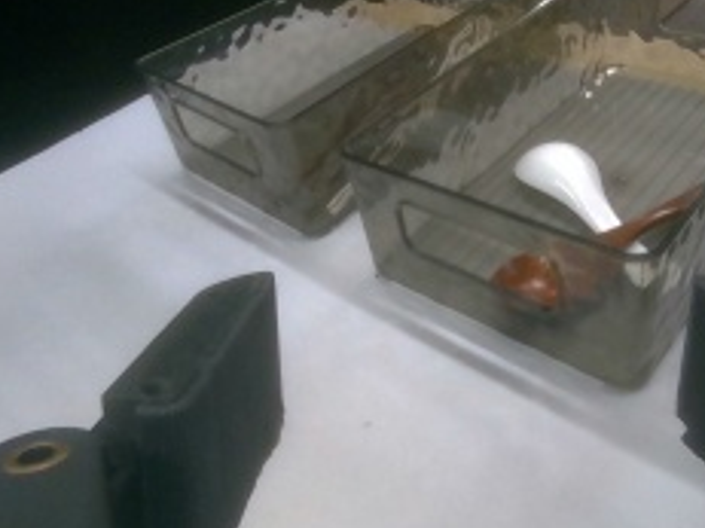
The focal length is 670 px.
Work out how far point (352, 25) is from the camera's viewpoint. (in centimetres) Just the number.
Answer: 54
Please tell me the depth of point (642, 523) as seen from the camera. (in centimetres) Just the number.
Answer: 22
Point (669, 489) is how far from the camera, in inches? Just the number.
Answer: 9
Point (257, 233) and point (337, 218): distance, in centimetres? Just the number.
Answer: 5
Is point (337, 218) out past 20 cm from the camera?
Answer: yep
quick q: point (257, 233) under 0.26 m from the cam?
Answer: nope
